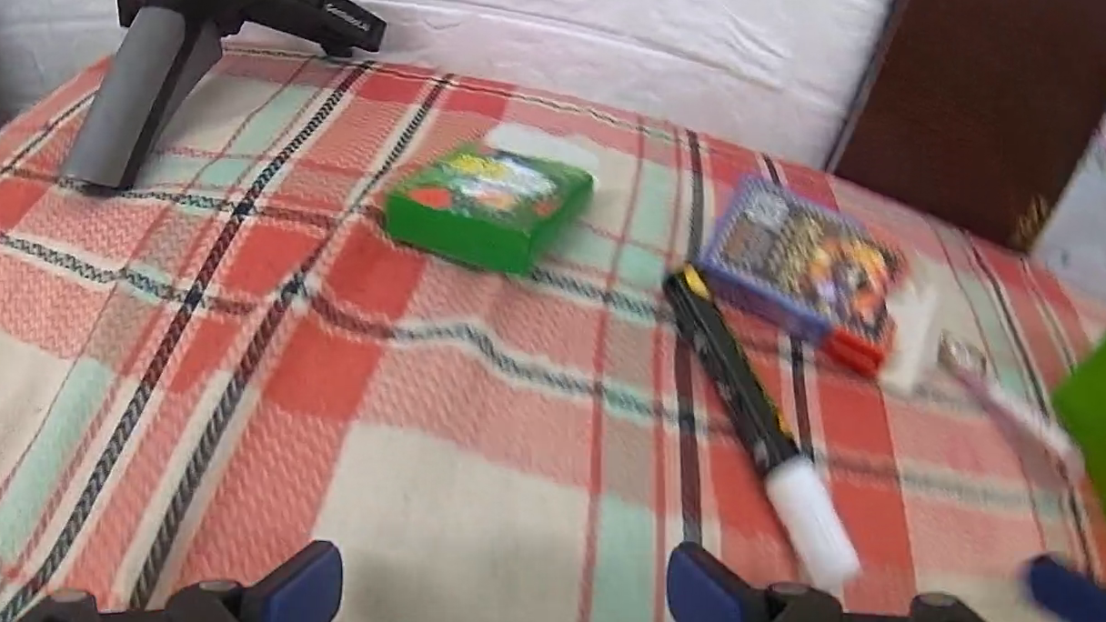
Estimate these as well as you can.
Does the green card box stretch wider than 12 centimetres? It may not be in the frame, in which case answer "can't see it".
No
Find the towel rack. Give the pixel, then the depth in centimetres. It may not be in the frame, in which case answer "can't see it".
can't see it
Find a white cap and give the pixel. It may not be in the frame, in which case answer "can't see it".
(x=814, y=523)
